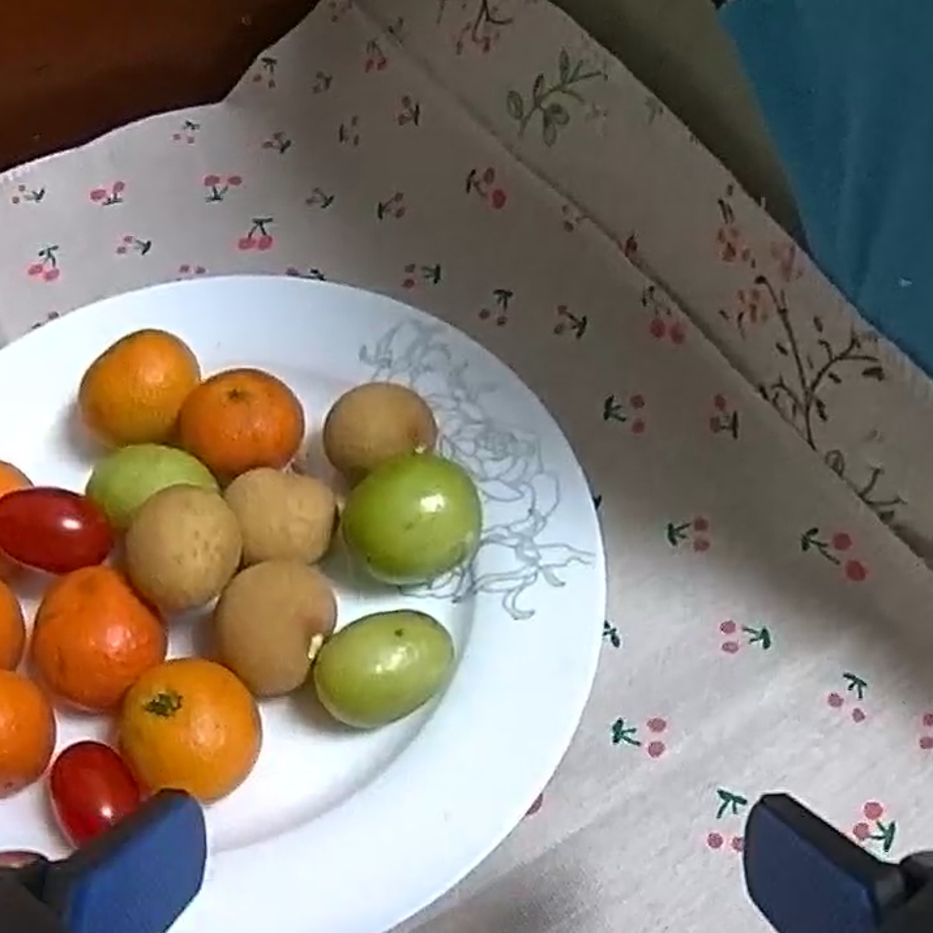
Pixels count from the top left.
If this picture were rotated 180 degrees, would the cherry tomato at pixel (55,533) end up to the right or left of the brown fruit at pixel (273,621)?
A: right
B: left

A

Sweeping across the picture rightward, which of the brown fruit at pixel (273,621) or the cherry tomato at pixel (55,533) gets touched last?
A: the cherry tomato
B: the brown fruit

B

